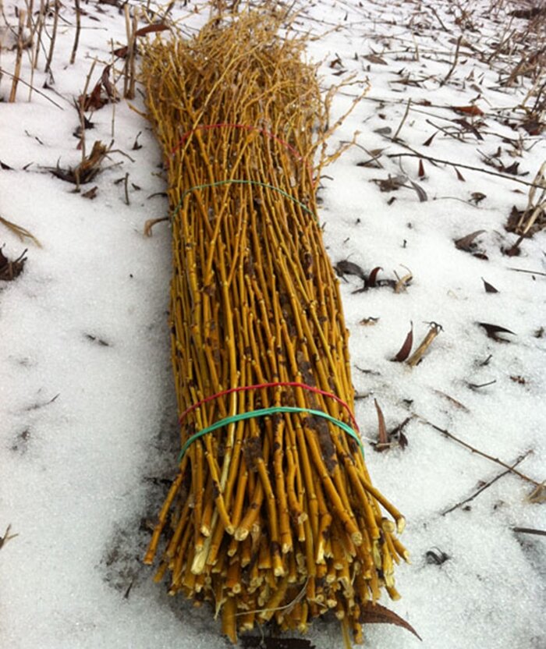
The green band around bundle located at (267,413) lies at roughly 97 cm from the camera.
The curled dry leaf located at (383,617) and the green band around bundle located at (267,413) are 25 cm apart.
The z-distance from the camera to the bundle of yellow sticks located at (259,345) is 105 cm.
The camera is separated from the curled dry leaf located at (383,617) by 93 cm.
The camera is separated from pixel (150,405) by 113 cm.
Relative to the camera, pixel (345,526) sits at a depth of 88 cm.
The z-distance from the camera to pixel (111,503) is 102 cm.
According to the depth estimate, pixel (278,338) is 105 cm from the camera.
